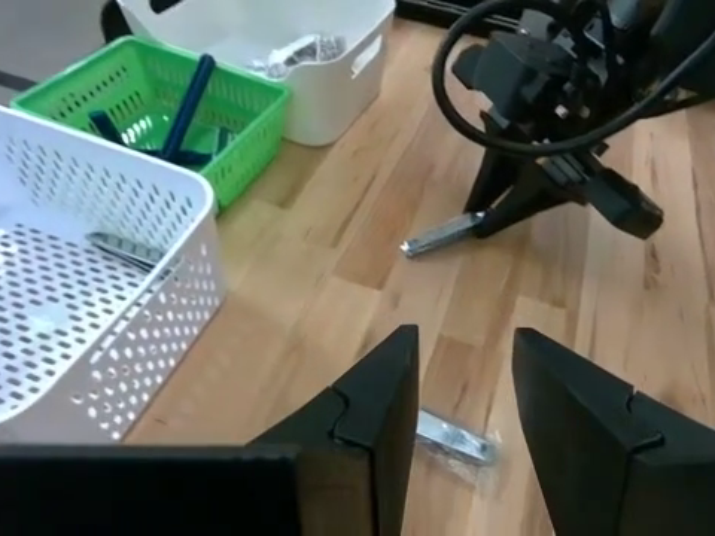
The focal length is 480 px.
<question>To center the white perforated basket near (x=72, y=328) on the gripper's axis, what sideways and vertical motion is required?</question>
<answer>0.219 metres left and 0.072 metres down</answer>
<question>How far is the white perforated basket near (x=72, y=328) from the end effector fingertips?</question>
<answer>0.279 metres</answer>
